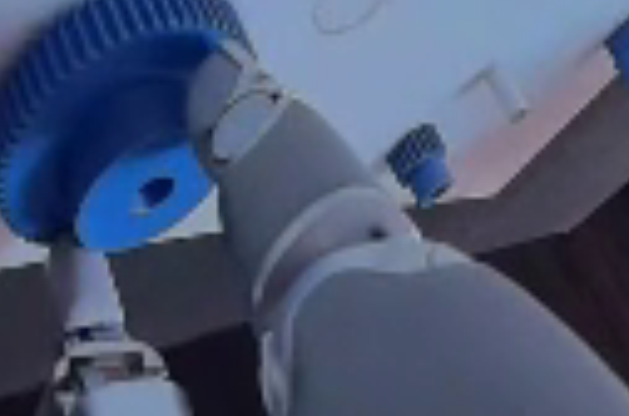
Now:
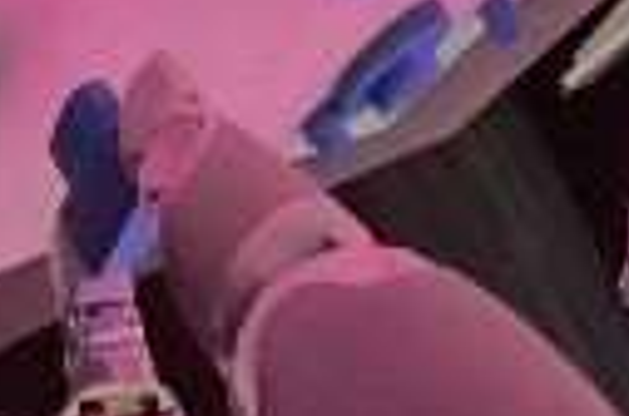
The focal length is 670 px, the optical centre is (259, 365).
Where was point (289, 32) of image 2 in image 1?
[358, 2]
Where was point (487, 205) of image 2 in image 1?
[611, 320]
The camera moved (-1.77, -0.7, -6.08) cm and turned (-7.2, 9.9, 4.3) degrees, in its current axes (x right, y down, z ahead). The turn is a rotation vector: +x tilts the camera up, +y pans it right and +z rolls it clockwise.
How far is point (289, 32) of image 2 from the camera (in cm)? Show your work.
Same point in image 1: (358, 2)
Lens distortion: too large to triangulate
Depth ≈ 20.2 cm
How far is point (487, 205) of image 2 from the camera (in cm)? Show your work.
Same point in image 1: (611, 320)
Lens distortion: too large to triangulate
Depth ≈ 180.6 cm
